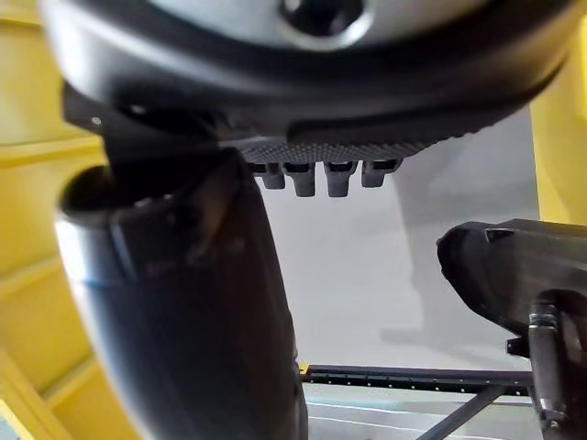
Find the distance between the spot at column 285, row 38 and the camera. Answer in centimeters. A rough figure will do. About 5 cm.
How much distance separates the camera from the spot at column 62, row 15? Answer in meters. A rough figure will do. About 0.05 m from the camera.
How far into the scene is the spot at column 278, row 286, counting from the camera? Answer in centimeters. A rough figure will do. 7 cm or so.
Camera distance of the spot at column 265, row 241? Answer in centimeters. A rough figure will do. Its depth is about 6 cm.
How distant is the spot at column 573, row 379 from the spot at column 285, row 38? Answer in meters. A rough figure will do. They're about 0.26 m apart.
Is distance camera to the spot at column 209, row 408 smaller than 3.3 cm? No.
